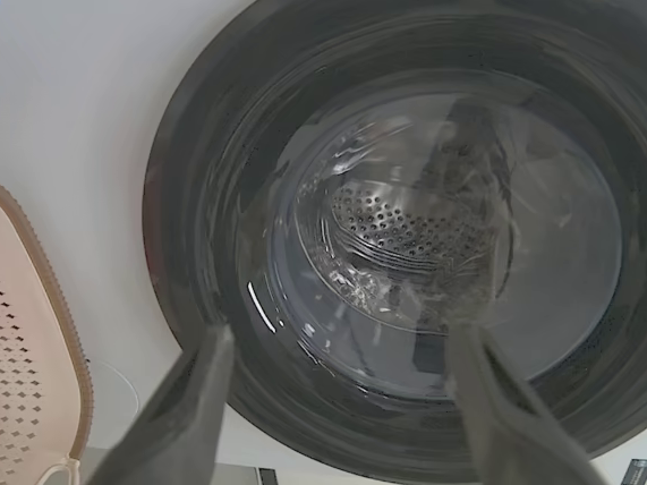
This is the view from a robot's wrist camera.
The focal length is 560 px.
Q1. How far does the camera sit from pixel column 229, row 250?
(A) 36.4 cm
(B) 53.0 cm
A1. (B)

Q2. is pixel column 554, row 243 closer than 80 cm to the camera
(A) No
(B) Yes
A2. (B)

Q3. How much is the distance from pixel column 538, row 3 to pixel column 517, row 240?
(A) 38.5 cm
(B) 70.6 cm
(C) 129.5 cm
(D) 21.0 cm
A3. (D)

Q4. What's the z-distance of pixel column 538, row 3 from the camera?
(A) 40.9 cm
(B) 59.1 cm
A4. (A)

Q5. Compute the depth of pixel column 8, row 95 in camera coordinates.
(A) 28.6 cm
(B) 15.7 cm
(C) 52.1 cm
A5. (C)

Q6. Next, the distance between pixel column 229, row 250 and pixel column 554, row 243.
(A) 30.2 cm
(B) 17.7 cm
(C) 10.3 cm
(D) 51.7 cm
A6. (A)

Q7. How far are pixel column 8, row 95 and pixel column 416, row 107 from each other?
(A) 36.2 cm
(B) 17.8 cm
A7. (A)

